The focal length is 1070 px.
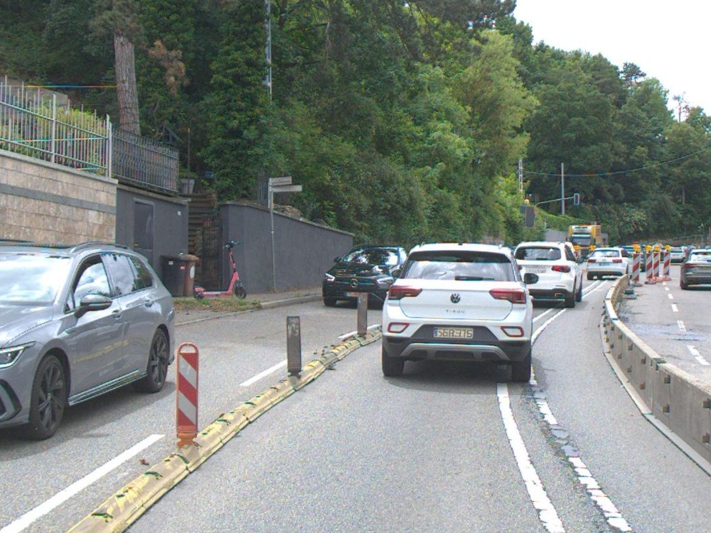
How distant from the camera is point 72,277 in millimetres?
10100

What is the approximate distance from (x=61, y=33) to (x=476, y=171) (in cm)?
3320

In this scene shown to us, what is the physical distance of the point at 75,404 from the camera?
8.73 metres

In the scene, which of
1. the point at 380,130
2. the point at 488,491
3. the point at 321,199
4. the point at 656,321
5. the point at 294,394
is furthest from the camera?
the point at 380,130

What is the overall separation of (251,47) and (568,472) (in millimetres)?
22838

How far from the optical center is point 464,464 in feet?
25.0

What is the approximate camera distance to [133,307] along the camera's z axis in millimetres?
10214

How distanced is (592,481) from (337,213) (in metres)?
29.2

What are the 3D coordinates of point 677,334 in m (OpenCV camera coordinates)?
(5.91, 1.20, 19.40)

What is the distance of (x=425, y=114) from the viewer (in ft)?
179

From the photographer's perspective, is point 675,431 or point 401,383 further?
point 401,383

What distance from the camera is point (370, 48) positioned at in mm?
39454

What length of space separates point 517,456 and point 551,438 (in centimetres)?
93

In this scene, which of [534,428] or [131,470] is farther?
[534,428]

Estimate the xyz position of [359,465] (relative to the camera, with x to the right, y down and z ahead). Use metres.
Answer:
(0.03, 1.34, 7.55)

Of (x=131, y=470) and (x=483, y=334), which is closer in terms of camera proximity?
(x=131, y=470)

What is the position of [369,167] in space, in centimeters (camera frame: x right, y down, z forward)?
(52, -347, 3925)

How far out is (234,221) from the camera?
87.4 feet

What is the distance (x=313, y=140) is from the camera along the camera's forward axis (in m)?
34.4

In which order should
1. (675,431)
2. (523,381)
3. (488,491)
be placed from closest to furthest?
(488,491), (675,431), (523,381)

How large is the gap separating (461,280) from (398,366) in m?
1.19

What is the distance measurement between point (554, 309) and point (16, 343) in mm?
20141

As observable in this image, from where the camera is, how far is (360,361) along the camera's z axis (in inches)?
562
